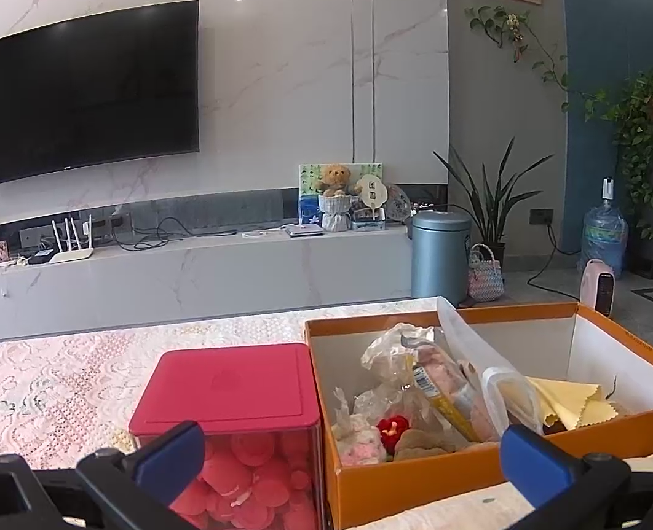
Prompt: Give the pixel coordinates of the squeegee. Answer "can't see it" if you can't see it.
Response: can't see it

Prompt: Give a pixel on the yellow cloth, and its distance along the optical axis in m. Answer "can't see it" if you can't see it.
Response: (577,404), 0.28 m

